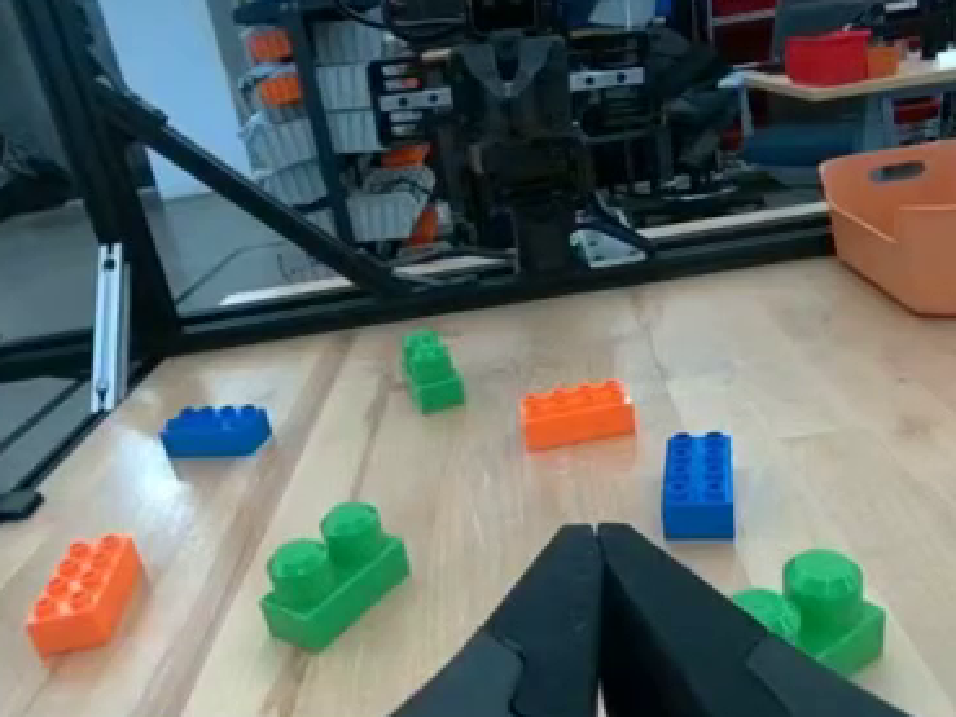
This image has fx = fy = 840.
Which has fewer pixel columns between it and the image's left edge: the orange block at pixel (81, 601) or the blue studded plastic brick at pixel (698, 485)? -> The orange block
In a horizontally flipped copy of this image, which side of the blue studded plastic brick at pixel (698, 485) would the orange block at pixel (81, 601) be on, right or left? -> Right
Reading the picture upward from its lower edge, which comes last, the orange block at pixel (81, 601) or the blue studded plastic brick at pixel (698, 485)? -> The blue studded plastic brick
